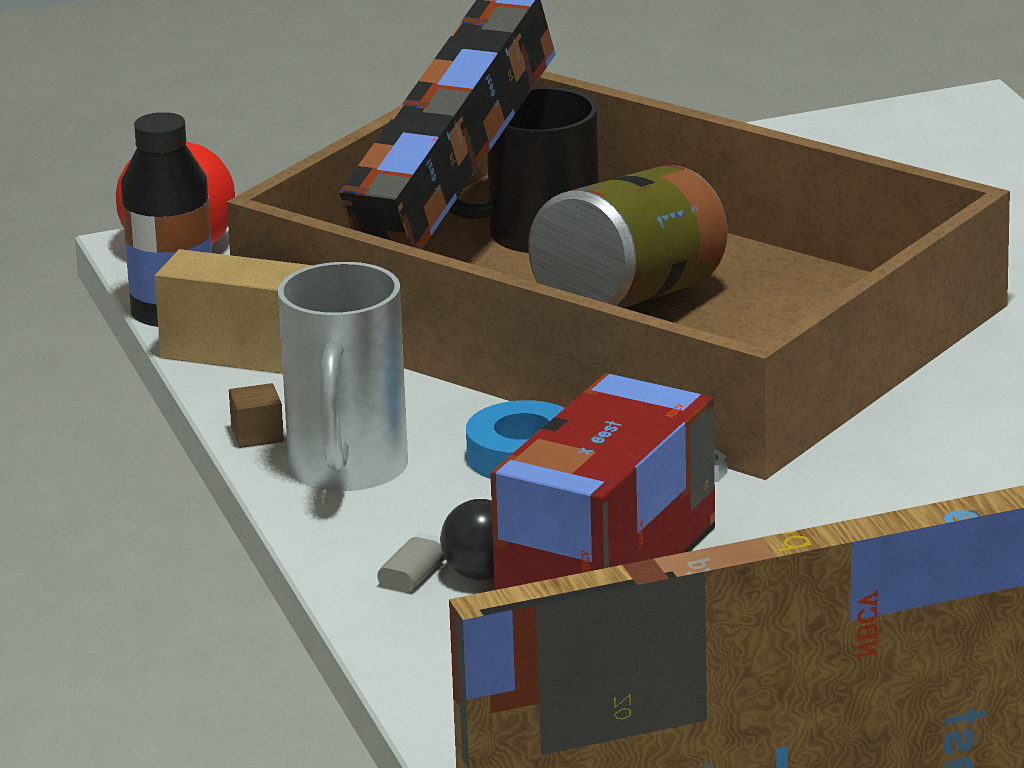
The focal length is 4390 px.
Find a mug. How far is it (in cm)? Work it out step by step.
Position in the image: (536, 162)
Endpoints: (494, 239), (591, 98)
Apparent size = √((591 − 494)² + (239 − 98)²) = 171 px
Actual size ≈ 10.5 cm
Depth = focal length × actual size ÷ apparent size = 4390 × 10.5 ÷ 171 = 269.6 cm
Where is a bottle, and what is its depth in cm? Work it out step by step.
Position in the image: (161, 206)
Endpoints: (124, 222), (209, 215)
Apparent size = √((209 − 124)² + (222 − 215)²) = 85 px
Actual size ≈ 5.0 cm
Depth = focal length × actual size ÷ apparent size = 4390 × 5.0 ÷ 85 = 258.2 cm
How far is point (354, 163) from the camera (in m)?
2.667
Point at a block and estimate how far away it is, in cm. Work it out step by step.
Position in the image: (256, 415)
Endpoints: (252, 386), (260, 444)
Apparent size = √((260 − 252)² + (444 − 386)²) = 59 px
Actual size ≈ 3.3 cm
Depth = focal length × actual size ÷ apparent size = 4390 × 3.3 ÷ 59 = 245.5 cm
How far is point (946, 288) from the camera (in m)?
2.534
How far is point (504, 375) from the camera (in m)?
2.507
